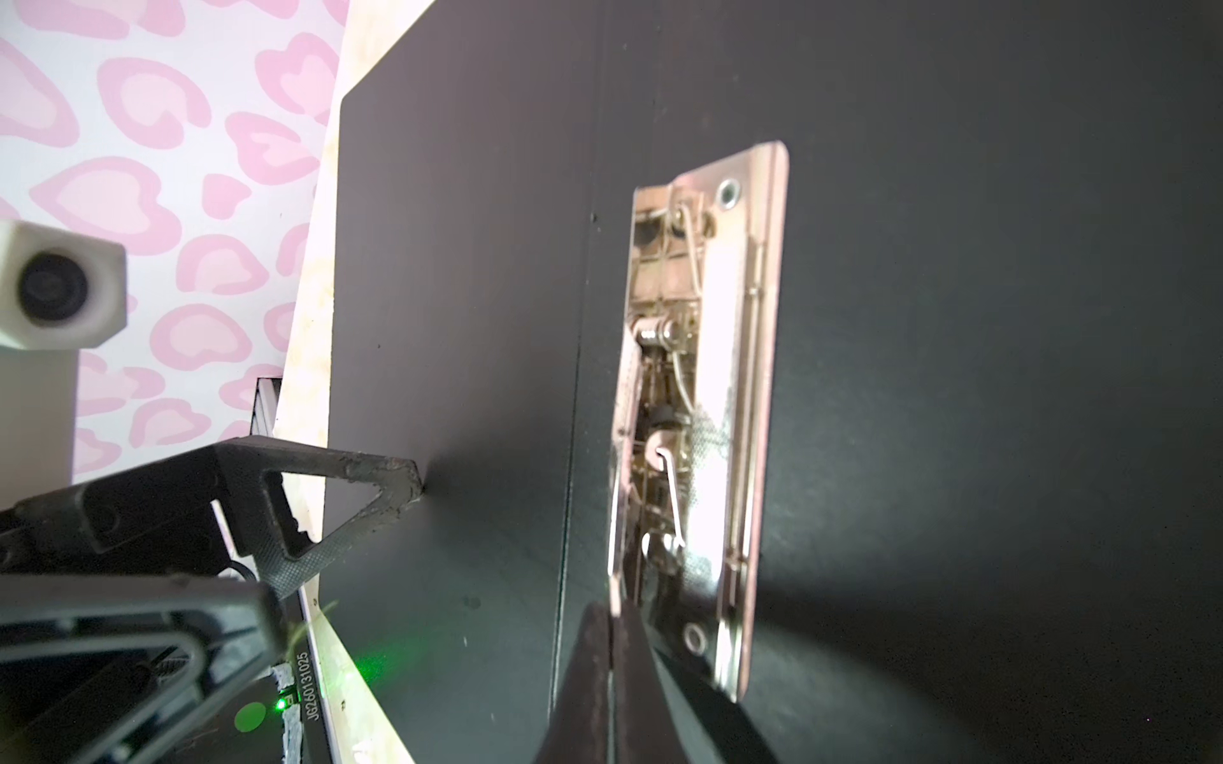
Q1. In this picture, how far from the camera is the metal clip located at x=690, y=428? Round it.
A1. 9cm

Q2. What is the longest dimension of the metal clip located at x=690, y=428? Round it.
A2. 10cm

